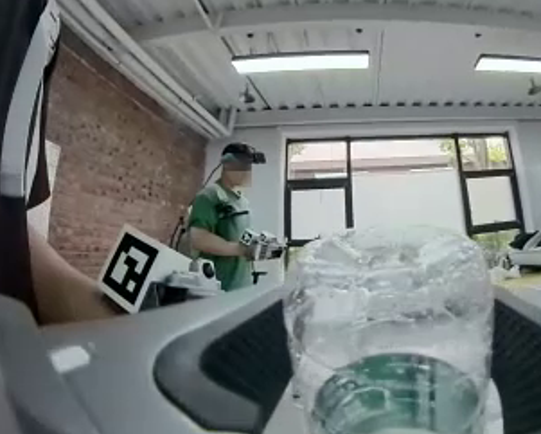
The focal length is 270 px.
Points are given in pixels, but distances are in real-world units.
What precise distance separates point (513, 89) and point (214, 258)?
3.796 m

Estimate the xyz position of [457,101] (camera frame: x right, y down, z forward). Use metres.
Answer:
(2.426, -1.522, 2.792)

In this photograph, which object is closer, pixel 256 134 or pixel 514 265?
pixel 514 265

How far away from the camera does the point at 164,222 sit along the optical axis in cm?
328.1

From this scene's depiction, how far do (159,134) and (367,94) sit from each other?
8.159 ft

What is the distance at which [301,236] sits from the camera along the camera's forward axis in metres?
3.913

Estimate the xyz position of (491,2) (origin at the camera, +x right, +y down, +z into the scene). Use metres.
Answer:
(1.568, -1.664, 1.167)

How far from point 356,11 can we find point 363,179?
2.428 m

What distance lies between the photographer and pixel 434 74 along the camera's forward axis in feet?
7.627

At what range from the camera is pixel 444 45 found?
1825mm

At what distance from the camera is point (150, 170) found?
9.919 ft

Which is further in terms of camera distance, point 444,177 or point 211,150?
point 211,150

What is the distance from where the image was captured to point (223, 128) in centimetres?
354.8

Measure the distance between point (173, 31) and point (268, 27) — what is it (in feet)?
2.788

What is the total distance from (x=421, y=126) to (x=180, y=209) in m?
3.371

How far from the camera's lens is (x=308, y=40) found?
2.194m

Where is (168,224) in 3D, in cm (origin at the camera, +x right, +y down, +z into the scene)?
(-116.0, 10.2, 333.4)

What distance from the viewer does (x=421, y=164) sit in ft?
11.194

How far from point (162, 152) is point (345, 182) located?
234.3cm

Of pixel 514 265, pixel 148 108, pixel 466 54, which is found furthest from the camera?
pixel 148 108

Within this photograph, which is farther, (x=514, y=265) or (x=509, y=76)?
(x=509, y=76)

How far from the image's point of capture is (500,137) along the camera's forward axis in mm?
2970

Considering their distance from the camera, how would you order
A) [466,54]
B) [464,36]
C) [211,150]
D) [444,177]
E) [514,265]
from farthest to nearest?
[211,150] → [444,177] → [466,54] → [464,36] → [514,265]
